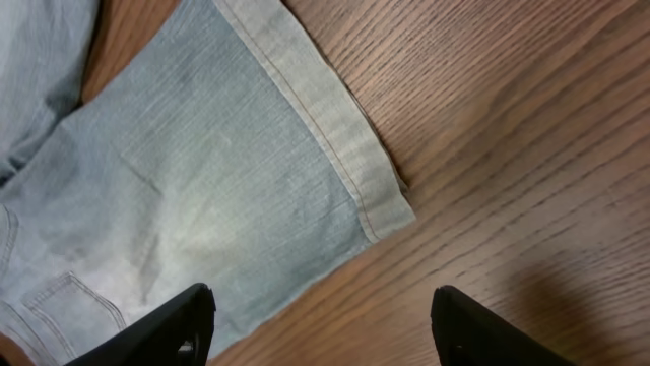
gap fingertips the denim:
18 centimetres.
